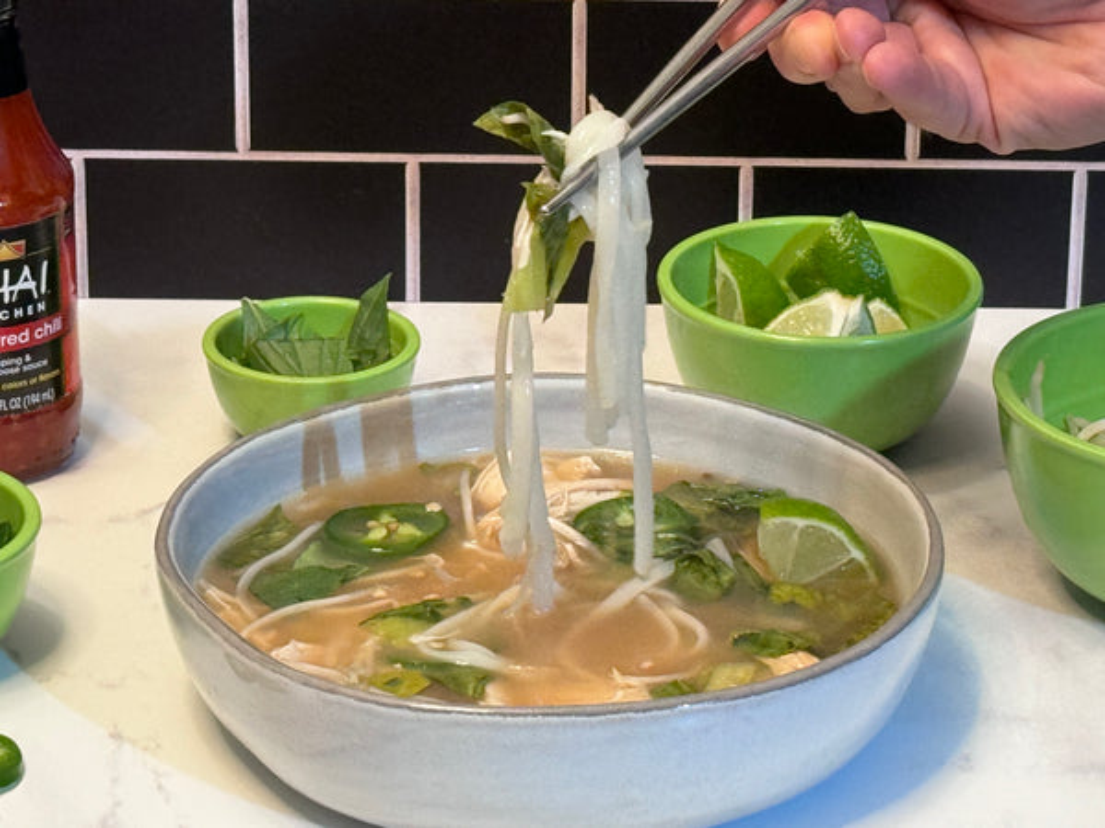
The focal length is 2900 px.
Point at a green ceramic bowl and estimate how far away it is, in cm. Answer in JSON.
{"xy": [827, 363], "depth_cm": 94.5}
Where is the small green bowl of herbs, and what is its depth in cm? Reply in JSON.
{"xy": [306, 354], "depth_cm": 97.6}
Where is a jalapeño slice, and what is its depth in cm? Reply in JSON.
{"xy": [385, 529], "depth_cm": 88.2}
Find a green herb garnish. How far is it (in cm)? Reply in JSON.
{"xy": [538, 227], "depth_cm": 82.2}
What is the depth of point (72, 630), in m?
0.87
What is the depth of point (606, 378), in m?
0.84
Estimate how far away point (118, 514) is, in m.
0.94
